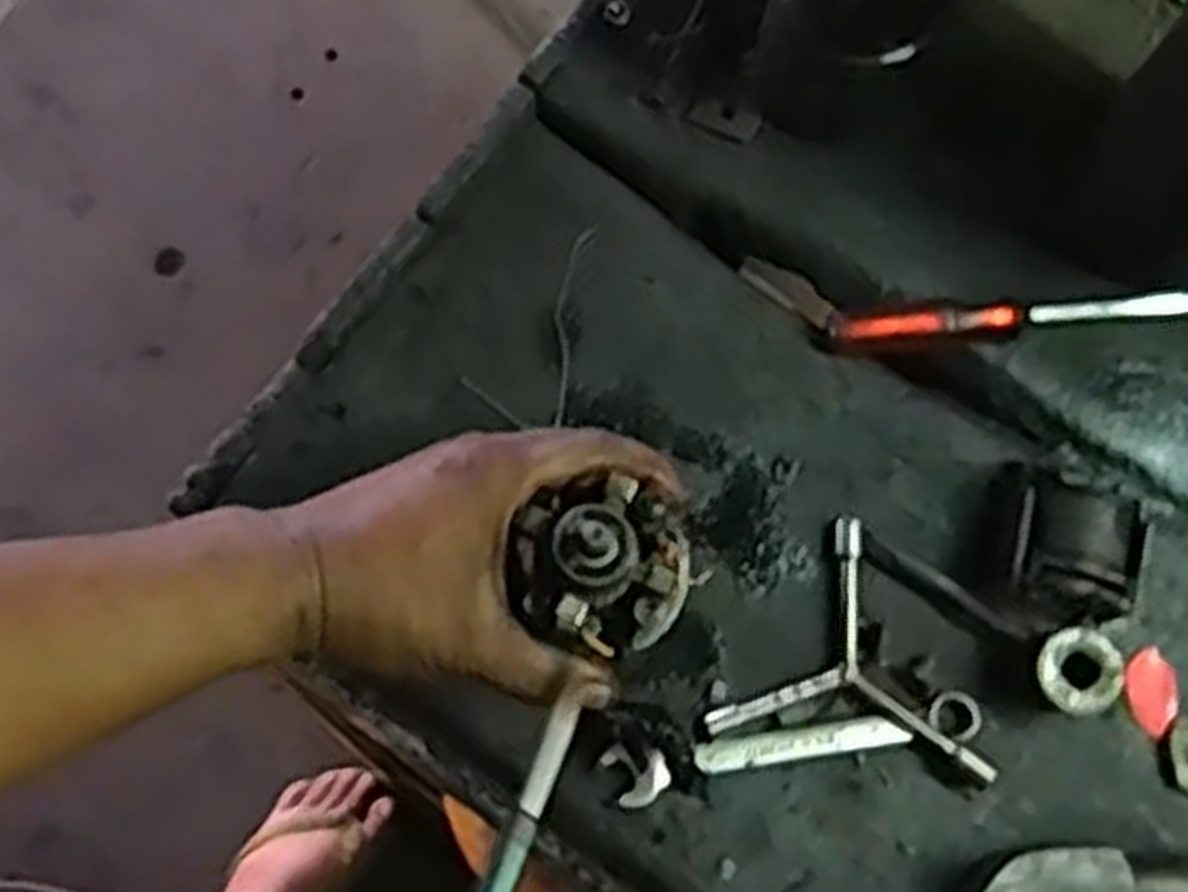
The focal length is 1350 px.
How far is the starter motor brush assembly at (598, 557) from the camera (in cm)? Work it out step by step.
Edges: (610, 471), (610, 666)
Real size across the view ≈ 7.2 cm
Size in the image = 666 - 471 = 195 px
Depth = focal length · real size / size in the image = 1350 · 7.2 / 195 = 49.8 cm
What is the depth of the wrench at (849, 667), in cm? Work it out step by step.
Edges: (699, 768), (998, 770)
Real size across the view ≈ 13.5 cm
Size in the image = √((998 - 699)² + (770 - 768)²) = 299 px
Depth = focal length · real size / size in the image = 1350 · 13.5 / 299 = 61.0 cm
